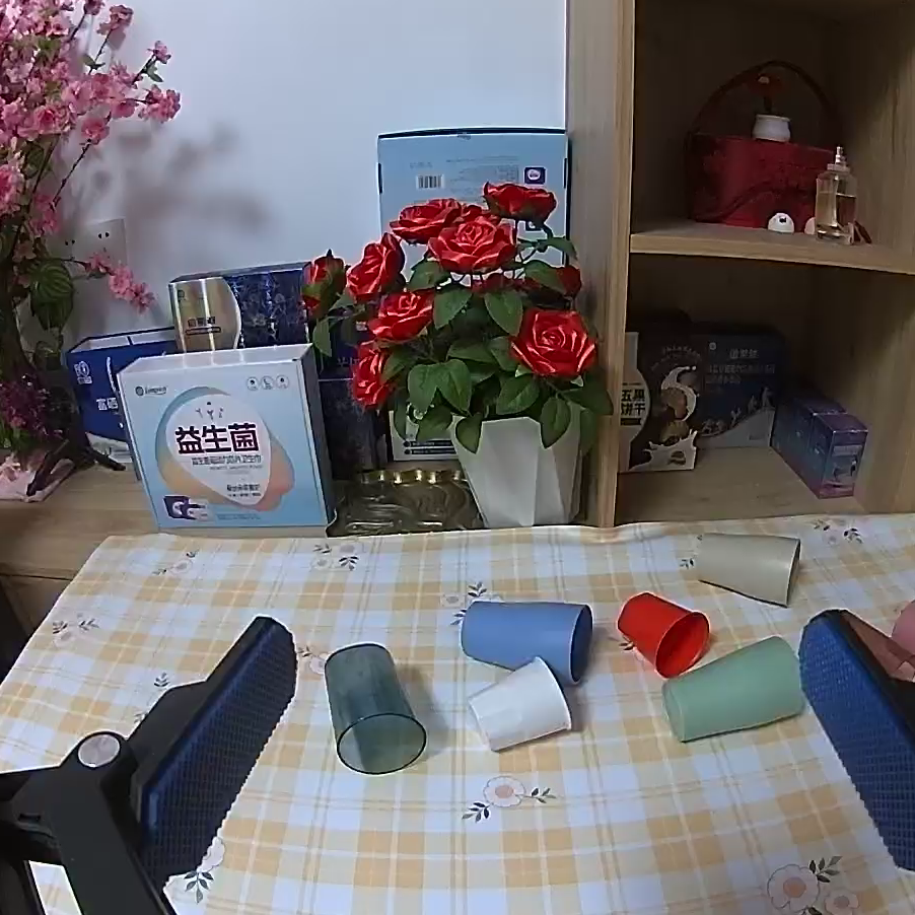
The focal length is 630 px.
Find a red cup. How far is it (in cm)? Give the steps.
Position in the image: (662, 632)
Endpoints: (640, 652), (686, 608)
Span in the image = √((686 − 640)² + (652 − 608)²) = 64 px
Actual span ≈ 5.6 cm
Depth = focal length × actual span / span in the image = 630 × 5.6 / 64 = 55.1 cm
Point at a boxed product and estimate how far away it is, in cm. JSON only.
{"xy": [229, 444], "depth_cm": 74.5}
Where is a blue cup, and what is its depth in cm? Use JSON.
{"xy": [499, 632], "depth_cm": 52.2}
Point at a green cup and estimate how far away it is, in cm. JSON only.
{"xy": [753, 687], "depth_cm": 44.9}
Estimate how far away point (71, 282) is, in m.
0.839
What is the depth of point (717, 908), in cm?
32.2
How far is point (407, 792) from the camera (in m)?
0.416
